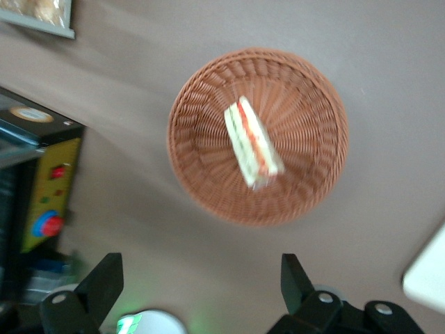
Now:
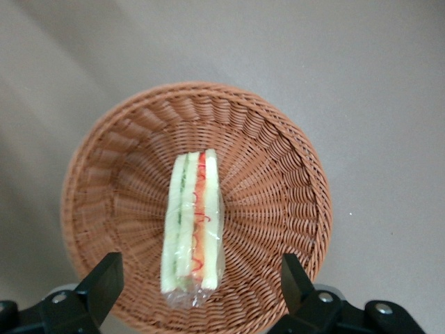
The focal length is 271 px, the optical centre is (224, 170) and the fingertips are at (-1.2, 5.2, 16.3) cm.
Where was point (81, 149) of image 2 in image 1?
[169, 135]
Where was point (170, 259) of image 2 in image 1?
[245, 166]
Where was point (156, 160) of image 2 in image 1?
[212, 121]
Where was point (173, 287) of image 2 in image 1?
[253, 179]
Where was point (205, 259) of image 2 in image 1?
[264, 158]
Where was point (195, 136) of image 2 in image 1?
[229, 94]
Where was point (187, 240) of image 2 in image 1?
[250, 153]
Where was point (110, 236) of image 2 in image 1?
[208, 181]
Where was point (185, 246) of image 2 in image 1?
[251, 156]
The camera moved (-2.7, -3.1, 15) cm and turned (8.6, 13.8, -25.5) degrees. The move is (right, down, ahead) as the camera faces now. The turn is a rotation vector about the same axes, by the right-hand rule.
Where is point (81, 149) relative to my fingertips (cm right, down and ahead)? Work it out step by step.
Match in image 1: (169, 135)
Lens distortion: small
Corrected for the turn = (169, 135) rotated by (-8.6, -13.8, 25.5) degrees = (113, 137)
Disparity in x = 113 − 81 = 32 px
Pixels from centre = 113 − 224 = -111 px
Depth = (focal length × move right − pixels from centre × move ahead) / disparity = (271 × (-2.7) − (-111) × 15) / 32 = (-731.7 − (-1665)) / 32 = 933.3 / 32 = 29.2 cm
Right of the camera = (x − centre x) × depth / focal length = (81 − 224) × 29.2 / 271 = -15.4 cm
Down from the camera = (y − centre y) × depth / focal length = (149 − 170) × 29.2 / 271 = -2.3 cm
Offset = (right, down, depth) − fingertips = (-15.4, -2.3, 29.2) − (-1.2, 5.2, 16.3) = (-14.2, -7.5, 12.9) cm
Between the fingers? no
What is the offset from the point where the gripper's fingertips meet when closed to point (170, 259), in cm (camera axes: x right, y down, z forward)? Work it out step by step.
Match in image 1: (245, 166)
Lens distortion: small
Corrected for the turn = (245, 166) rotated by (-8.6, -13.8, 25.5) degrees = (172, 201)
Disparity in y = 201 − 259 = -58 px
Pixels from centre = 201 − 170 = 31 px
Depth = (focal length × move down − pixels from centre × move ahead) / disparity = (271 × (-3.1) − 31 × 15) / (-58) = (-840.1 − 465) / (-58) = -1305.1 / (-58) = 22.5 cm
Right of the camera = (x − centre x) × depth / focal length = (170 − 224) × 22.5 / 271 = -4.5 cm
Down from the camera = (y − centre y) × depth / focal length = (259 − 170) × 22.5 / 271 = 7.4 cm
Offset = (right, down, depth) − fingertips = (-4.5, 7.4, 22.5) − (-1.2, 5.2, 16.3) = (-3.3, 2.2, 6.2) cm
Between the fingers? no
